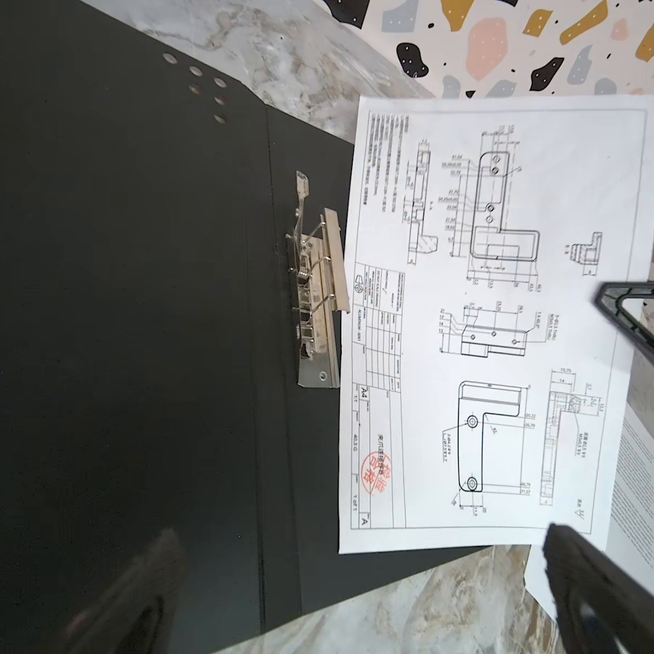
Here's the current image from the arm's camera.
[request] If you swept your eyes down from the top edge of the picture, which of the red stamp or the metal spine clip would you come to first?
[reply] the metal spine clip
[request] Sorting the red stamp and the metal spine clip by pixel row counted from the top, smallest first, which ends up first in the list: the metal spine clip or the red stamp?
[reply] the metal spine clip
